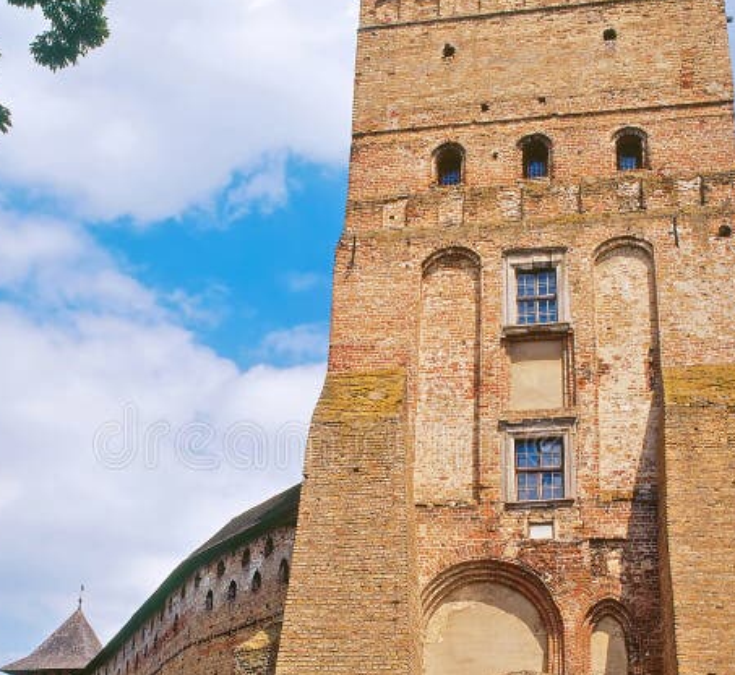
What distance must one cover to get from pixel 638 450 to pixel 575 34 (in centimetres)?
919

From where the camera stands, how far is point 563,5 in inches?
910

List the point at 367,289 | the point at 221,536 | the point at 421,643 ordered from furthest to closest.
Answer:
the point at 221,536
the point at 367,289
the point at 421,643

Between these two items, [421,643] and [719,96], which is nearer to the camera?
[421,643]

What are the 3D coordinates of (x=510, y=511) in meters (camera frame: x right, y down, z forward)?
(2.35, 2.87, 17.93)

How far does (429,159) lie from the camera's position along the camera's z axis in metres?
21.8

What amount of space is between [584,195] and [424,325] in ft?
12.7

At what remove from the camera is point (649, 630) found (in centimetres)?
1662

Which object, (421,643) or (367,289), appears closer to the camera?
(421,643)

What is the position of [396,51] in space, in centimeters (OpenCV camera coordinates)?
(60, -591, 2328)

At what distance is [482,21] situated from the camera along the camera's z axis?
23.2m

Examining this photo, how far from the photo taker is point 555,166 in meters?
21.3

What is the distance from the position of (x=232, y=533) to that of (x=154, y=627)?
19.8ft

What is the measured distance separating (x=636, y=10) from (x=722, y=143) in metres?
3.79

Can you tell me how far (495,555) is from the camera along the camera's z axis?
17.6 m

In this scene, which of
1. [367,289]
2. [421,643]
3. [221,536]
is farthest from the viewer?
[221,536]

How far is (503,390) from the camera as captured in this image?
19.2 m

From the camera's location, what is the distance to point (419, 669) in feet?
54.2

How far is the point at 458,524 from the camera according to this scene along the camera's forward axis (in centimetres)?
1795

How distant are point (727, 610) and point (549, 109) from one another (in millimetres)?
10700

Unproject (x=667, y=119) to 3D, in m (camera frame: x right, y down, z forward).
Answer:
(5.65, -4.08, 21.19)

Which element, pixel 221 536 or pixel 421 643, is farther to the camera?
pixel 221 536

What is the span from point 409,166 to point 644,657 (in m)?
10.3
